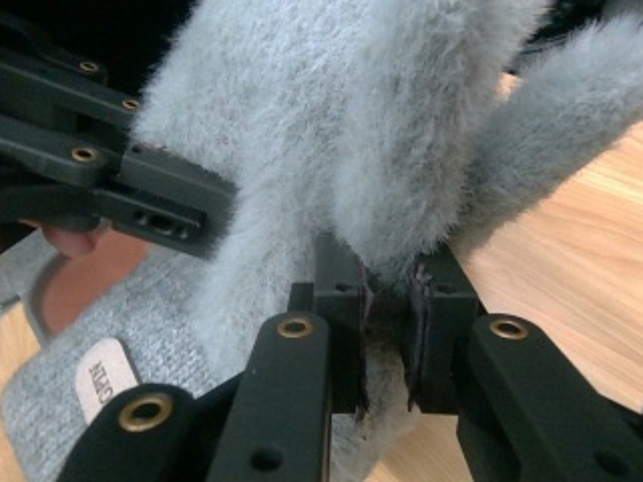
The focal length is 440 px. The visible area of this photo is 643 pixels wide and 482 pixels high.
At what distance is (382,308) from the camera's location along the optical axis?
0.289 ft

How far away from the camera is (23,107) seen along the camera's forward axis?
5.10 inches

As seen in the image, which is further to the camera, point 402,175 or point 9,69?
point 9,69

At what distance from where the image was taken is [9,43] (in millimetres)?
135

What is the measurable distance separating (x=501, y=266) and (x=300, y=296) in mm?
265

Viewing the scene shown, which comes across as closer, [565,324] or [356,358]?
[356,358]

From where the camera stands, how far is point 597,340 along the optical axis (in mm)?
269

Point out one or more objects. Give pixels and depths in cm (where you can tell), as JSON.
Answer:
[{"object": "fabric", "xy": [398, 219], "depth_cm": 8.4}, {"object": "label", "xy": [103, 378]}]

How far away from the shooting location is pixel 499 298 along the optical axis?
0.982ft

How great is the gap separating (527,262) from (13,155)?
30.3 cm

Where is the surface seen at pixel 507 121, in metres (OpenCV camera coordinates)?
(0.038, -0.024, 0.088)

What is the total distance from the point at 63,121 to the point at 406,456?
9.60 inches

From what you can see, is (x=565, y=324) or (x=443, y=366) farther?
(x=565, y=324)

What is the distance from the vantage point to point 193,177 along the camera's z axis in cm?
12.7

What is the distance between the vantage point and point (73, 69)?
14.1 centimetres

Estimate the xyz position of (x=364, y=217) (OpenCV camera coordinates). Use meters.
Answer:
(0.009, -0.005, 0.086)

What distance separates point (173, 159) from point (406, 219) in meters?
0.08

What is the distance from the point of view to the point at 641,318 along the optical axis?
26.9 cm
